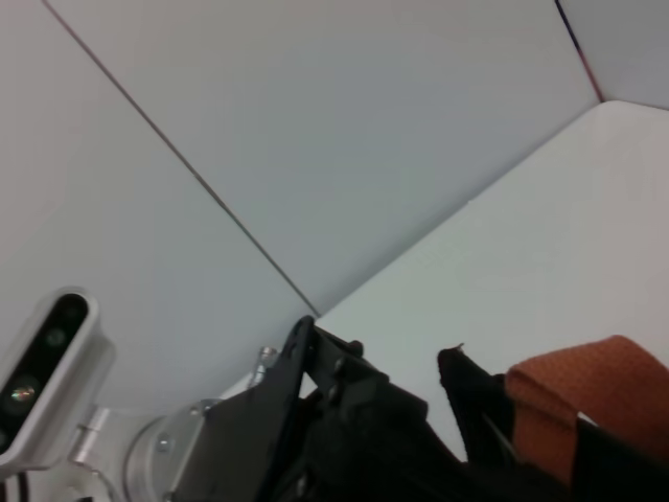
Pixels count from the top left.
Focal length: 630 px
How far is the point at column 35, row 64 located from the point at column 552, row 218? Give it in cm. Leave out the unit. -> 48.4
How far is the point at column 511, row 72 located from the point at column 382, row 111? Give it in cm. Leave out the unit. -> 14.9
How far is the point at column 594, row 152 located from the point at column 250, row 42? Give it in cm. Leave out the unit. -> 35.9
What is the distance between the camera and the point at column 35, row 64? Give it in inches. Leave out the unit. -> 21.4
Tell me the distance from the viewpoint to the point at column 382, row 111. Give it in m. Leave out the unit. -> 0.654
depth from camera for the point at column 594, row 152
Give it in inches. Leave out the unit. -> 25.6
